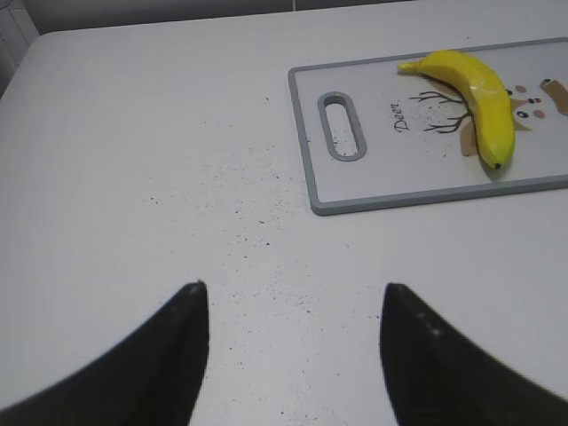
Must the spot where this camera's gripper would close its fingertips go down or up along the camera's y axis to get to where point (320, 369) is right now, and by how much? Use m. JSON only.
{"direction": "down", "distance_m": 0.093}

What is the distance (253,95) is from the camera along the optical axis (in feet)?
1.736

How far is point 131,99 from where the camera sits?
0.536 m

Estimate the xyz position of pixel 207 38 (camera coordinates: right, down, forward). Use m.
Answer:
(-0.112, -0.226, 0.613)

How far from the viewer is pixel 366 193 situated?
416 mm

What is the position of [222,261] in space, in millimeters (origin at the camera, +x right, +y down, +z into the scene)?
(-57, 54, 385)

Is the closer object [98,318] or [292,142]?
[98,318]

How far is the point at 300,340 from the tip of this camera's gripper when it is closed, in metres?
0.230

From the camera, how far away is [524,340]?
32.8cm

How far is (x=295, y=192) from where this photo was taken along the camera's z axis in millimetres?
430

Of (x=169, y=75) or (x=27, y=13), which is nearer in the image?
(x=169, y=75)

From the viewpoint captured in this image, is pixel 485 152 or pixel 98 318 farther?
pixel 485 152

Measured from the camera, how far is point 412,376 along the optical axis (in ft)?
0.311

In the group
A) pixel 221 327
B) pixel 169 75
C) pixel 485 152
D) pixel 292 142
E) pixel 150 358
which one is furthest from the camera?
pixel 169 75

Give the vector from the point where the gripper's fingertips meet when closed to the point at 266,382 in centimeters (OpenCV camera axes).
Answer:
(-1.7, 10.0, 19.9)

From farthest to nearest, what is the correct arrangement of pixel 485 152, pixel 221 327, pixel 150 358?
pixel 485 152 > pixel 221 327 > pixel 150 358

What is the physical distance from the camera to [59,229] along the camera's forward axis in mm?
417

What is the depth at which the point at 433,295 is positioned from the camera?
1.162 feet

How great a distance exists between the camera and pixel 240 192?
17.07 inches

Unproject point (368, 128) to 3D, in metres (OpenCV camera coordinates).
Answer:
(0.089, -0.078, 0.473)

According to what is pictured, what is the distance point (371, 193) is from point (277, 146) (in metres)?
0.118

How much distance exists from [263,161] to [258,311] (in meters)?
0.168

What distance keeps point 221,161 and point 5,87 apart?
1.249 feet

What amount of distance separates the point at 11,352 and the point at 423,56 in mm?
534

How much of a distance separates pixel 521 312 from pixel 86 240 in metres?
0.377

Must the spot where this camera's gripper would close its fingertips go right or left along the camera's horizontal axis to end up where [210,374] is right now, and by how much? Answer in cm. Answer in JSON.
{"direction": "left", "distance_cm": 5.9}

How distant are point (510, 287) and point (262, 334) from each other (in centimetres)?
20.3
